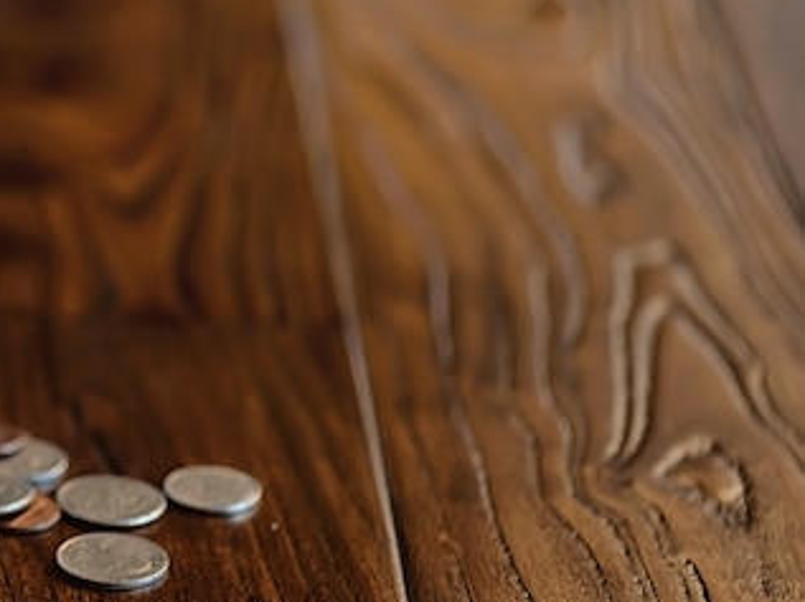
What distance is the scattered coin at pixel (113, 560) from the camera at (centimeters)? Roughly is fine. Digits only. 76
